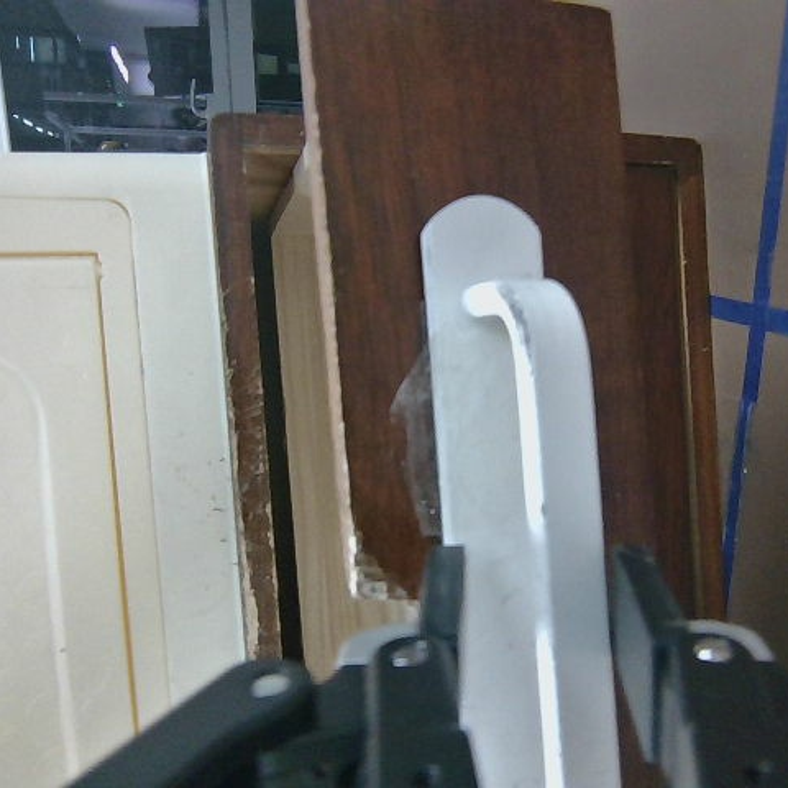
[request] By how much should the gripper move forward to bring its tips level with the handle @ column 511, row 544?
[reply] 0.9 centimeters
